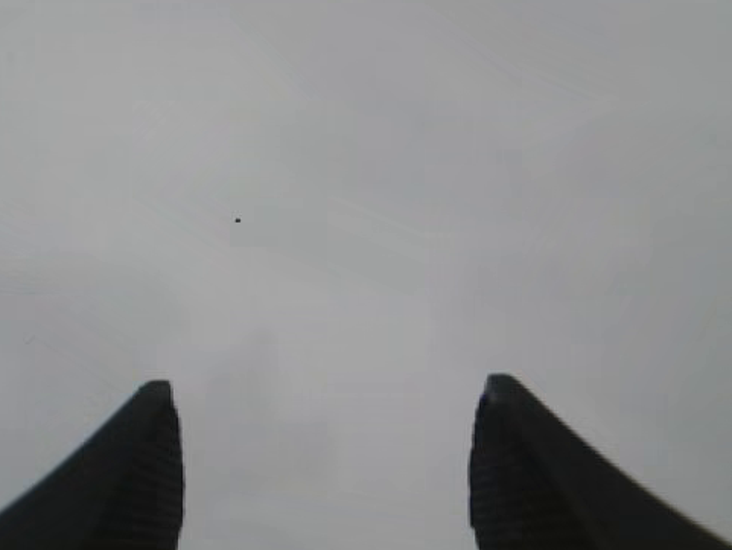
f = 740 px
What is the depth value of the spot at (x=292, y=348)?
Approximately 0.306m.
Depth reading at the spot at (x=247, y=537)?
Approximately 0.327m.
Find the depth of the spot at (x=607, y=276).
Approximately 0.306m.
How far off is the spot at (x=706, y=278) from whoever took this picture?
Approximately 0.309m.
What is the true 3D distance from the spot at (x=247, y=537) to the spot at (x=464, y=32)?
Approximately 0.227m.
How far is the spot at (x=464, y=32) from me, looking through this camera?
Approximately 0.276m.
